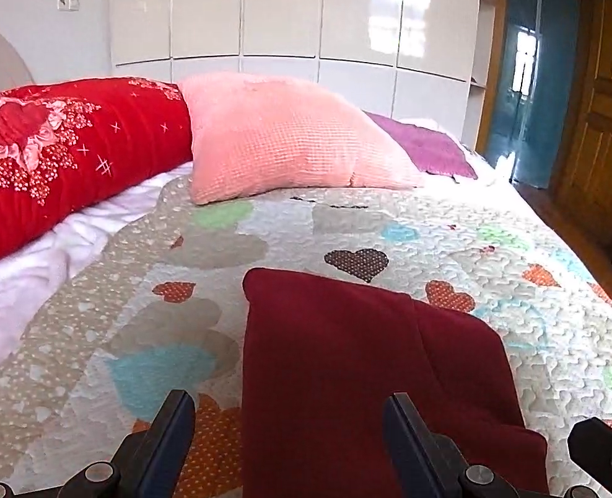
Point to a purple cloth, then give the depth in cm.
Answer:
(422, 148), 91.5 cm

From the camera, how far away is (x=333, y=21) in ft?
6.021

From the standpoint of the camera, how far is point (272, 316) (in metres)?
0.265

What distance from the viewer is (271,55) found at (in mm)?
1956

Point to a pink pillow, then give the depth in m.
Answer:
(293, 139), 0.607 m

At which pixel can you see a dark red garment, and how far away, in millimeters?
(365, 431), 189 millimeters

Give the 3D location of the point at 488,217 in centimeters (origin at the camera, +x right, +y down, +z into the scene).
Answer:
(32.6, -6.6, 63.4)

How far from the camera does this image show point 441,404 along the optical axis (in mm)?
209

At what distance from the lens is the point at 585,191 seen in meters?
2.354

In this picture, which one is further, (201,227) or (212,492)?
(201,227)

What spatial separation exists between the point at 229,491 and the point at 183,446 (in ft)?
0.460

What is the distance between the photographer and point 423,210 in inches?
24.80

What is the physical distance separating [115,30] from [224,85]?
6.279 feet

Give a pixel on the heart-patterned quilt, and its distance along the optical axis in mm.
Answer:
(106, 350), 302 mm

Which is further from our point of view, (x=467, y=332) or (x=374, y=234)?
(x=374, y=234)

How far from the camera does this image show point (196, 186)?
571mm

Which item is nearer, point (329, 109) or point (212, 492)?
point (212, 492)

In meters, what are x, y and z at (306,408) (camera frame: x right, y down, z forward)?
(0.001, 0.089, 0.202)

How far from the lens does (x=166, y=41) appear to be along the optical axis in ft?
6.397

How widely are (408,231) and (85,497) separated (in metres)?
0.532

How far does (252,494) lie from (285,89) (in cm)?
66.8
